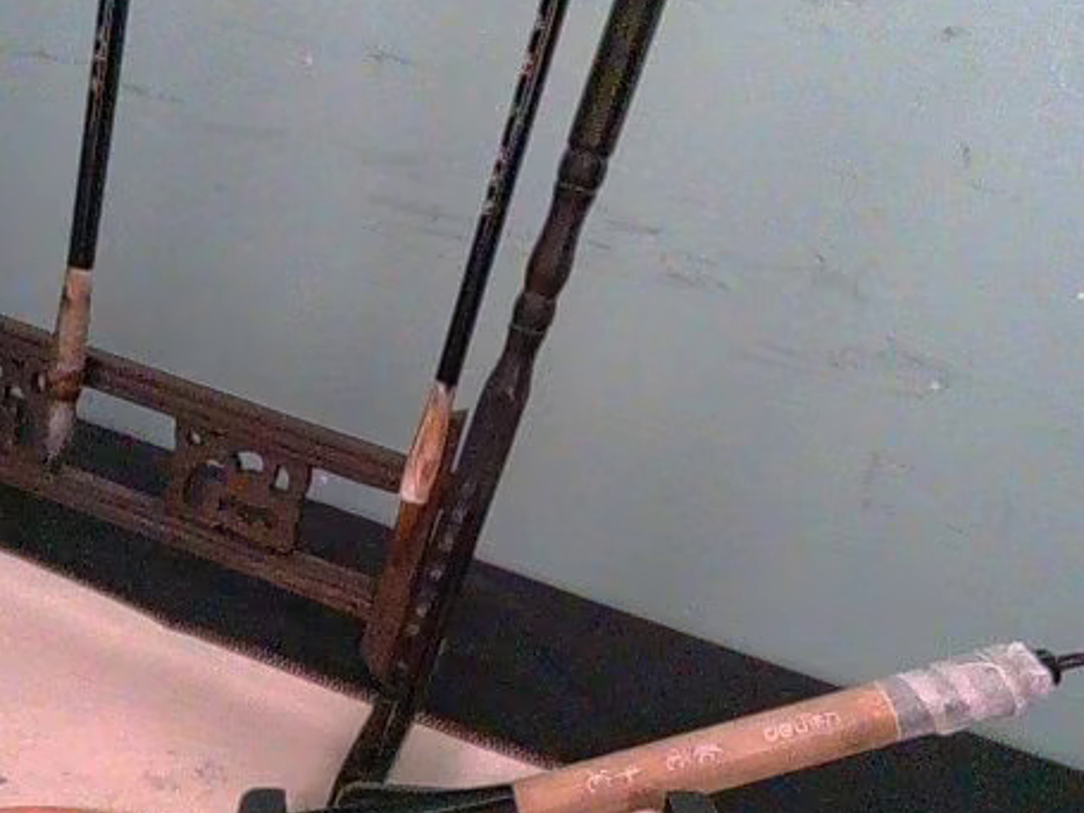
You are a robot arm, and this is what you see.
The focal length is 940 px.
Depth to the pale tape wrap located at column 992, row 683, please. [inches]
7.5 in
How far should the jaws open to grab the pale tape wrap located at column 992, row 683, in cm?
1.4 cm
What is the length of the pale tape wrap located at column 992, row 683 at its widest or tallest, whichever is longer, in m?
0.031 m
